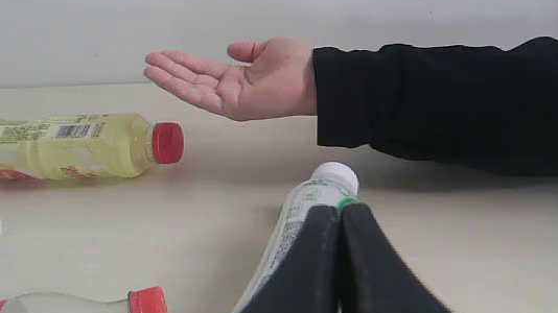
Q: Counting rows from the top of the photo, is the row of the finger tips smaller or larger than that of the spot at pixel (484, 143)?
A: Larger
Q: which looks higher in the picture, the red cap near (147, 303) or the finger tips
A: The finger tips
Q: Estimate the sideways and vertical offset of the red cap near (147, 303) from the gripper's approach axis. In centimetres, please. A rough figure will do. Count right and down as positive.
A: [-11, 14]
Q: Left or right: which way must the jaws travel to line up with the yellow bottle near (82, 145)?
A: left
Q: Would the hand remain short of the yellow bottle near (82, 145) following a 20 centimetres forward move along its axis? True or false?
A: True
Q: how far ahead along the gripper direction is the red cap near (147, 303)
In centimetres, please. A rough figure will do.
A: 14
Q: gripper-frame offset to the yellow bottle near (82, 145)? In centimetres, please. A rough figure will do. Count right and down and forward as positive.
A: [-23, 13, 34]
